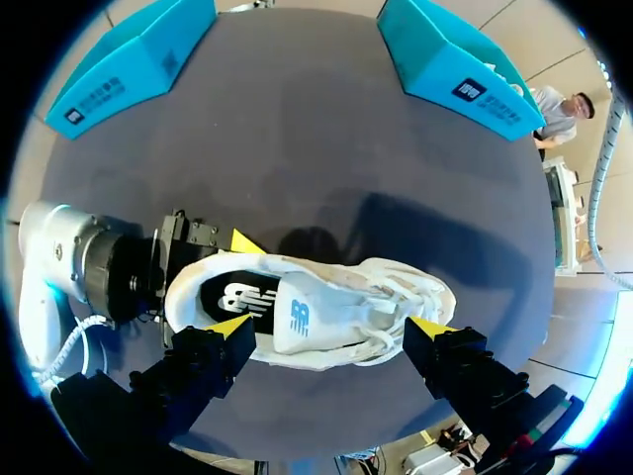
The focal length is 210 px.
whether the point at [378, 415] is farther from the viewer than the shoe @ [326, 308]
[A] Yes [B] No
A

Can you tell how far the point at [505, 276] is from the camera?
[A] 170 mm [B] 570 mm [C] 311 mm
C

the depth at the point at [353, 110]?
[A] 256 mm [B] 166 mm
A

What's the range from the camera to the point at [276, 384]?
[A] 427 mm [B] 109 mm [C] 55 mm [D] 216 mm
D

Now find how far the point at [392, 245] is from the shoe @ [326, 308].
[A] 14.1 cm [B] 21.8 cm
A

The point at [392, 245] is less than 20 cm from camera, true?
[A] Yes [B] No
B

